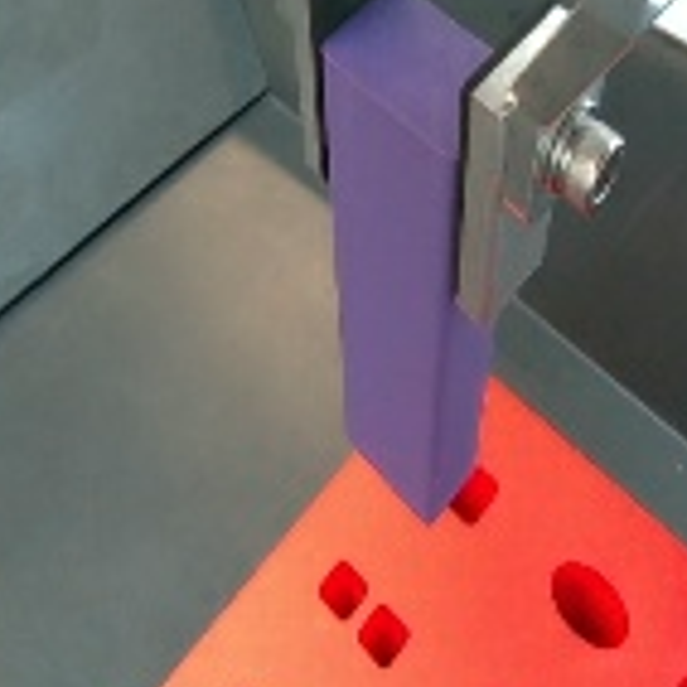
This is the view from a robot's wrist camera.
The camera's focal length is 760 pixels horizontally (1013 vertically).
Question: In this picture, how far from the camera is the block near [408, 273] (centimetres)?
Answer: around 14.7 centimetres

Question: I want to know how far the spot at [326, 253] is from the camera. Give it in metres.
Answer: around 0.512 metres

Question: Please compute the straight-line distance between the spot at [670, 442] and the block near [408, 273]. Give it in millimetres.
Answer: around 334 millimetres

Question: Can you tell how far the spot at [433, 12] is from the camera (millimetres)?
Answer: around 138 millimetres

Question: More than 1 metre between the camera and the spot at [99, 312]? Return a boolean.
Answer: false

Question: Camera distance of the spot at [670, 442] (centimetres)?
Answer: around 42.6 centimetres

